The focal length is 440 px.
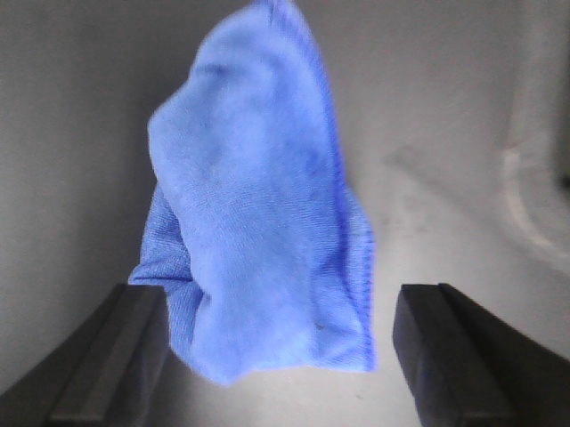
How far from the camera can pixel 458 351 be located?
85 mm

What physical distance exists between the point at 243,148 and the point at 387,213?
82mm

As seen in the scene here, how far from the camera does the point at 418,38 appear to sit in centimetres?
22.4

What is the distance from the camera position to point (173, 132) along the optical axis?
0.185 meters

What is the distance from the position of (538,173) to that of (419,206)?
6.4cm

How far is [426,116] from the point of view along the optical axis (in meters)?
0.226

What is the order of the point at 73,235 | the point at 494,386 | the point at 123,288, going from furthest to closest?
1. the point at 73,235
2. the point at 123,288
3. the point at 494,386

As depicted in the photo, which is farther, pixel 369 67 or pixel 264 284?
pixel 369 67

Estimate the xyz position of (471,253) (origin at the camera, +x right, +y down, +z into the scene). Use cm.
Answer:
(9.7, 2.8, 23.0)

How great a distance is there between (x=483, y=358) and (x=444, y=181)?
156 millimetres

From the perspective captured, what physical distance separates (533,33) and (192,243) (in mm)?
199

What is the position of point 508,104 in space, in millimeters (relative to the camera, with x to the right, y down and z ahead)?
(115, -48, 227)

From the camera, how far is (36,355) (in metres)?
0.222

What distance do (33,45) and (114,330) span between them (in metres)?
0.182

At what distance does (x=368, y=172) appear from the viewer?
225 mm

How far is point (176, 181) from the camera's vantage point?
7.28 inches

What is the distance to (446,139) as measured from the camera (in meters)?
0.226

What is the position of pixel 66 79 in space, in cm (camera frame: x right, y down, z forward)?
(-10.6, -5.8, 21.6)

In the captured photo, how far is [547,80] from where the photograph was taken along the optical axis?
22.7 cm

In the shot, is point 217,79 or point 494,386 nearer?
point 494,386

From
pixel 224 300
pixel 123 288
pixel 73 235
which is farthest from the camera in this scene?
pixel 73 235

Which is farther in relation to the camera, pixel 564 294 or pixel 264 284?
pixel 564 294
